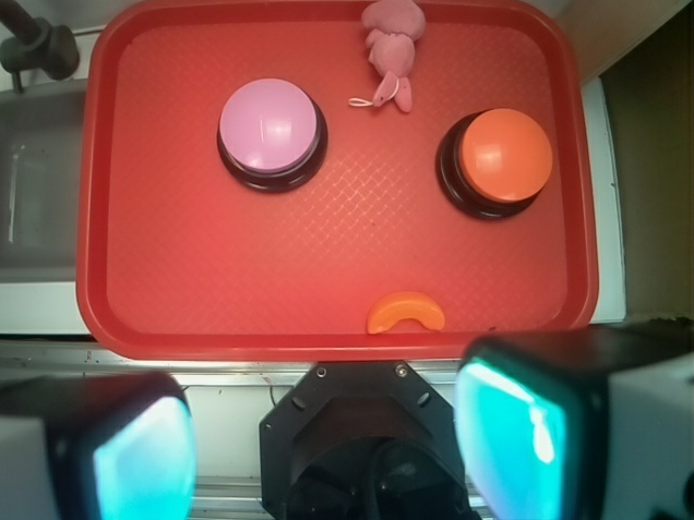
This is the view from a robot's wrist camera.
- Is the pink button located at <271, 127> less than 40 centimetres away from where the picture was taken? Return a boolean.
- True
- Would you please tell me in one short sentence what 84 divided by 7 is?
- 84 divided by 7 is 12.
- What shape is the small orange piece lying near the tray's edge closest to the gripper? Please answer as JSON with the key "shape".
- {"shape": "curved arc"}
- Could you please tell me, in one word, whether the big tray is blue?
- Red.
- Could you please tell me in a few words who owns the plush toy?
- The photo can't show that.
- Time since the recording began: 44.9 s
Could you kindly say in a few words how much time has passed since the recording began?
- 44.9 seconds
